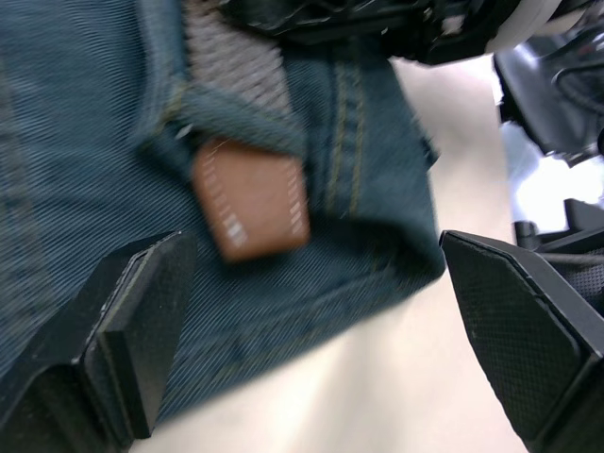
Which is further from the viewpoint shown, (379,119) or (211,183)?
(379,119)

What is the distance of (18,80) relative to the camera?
103mm

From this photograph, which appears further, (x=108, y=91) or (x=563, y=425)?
(x=108, y=91)

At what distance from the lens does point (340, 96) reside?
15.1cm

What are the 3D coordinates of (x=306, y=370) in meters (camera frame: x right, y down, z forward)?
(0.002, 0.054, 0.139)

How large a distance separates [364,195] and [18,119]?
0.112 meters

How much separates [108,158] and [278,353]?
0.266ft

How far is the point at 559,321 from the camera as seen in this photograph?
61 millimetres

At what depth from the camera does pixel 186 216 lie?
0.379 feet

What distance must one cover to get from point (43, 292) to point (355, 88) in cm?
13.3

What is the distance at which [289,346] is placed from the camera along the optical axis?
12.8cm

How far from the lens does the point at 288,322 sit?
12.9 cm

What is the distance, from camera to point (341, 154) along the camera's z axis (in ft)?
0.470

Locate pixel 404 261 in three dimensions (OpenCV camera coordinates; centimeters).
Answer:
(4.5, 1.6, 16.4)

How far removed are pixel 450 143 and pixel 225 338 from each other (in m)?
0.193

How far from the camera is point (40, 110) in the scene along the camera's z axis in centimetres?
10.3

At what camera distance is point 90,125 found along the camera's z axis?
0.354 ft

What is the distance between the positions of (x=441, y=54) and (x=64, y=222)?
16.4 cm

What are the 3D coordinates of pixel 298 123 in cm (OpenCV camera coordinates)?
(-0.1, -3.7, 13.5)

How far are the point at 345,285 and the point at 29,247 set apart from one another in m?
0.103

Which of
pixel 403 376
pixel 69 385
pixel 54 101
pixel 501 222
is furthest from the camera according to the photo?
pixel 501 222

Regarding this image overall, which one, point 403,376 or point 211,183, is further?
point 403,376

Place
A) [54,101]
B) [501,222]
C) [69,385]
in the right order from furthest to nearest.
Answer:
[501,222], [54,101], [69,385]
